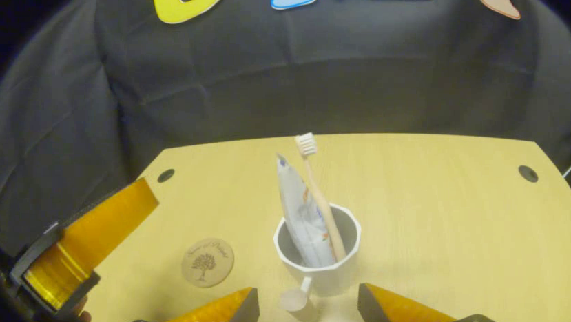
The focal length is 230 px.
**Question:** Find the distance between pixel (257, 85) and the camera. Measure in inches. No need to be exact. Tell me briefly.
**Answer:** Estimated at 22 inches.

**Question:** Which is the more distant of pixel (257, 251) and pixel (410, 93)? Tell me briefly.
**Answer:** The more distant is pixel (410, 93).

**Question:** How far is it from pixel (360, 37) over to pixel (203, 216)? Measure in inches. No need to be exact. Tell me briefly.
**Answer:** Roughly 21 inches.

